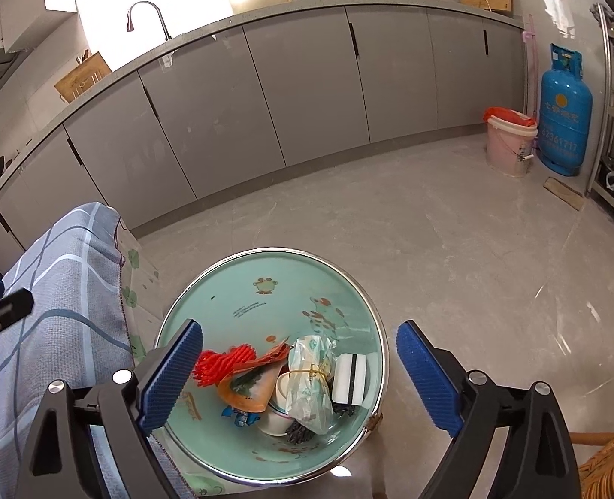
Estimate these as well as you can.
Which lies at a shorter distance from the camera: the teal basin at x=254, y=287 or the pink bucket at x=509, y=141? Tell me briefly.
Should be the teal basin.

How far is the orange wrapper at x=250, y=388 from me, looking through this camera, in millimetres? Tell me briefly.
Close to 277 mm.

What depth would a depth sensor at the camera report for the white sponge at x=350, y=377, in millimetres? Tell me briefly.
240 mm.

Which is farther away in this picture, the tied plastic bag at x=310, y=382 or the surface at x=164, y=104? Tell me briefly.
Probably the surface at x=164, y=104.

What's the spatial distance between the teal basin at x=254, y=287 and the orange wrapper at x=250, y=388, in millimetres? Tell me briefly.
Straight line: 123 mm.

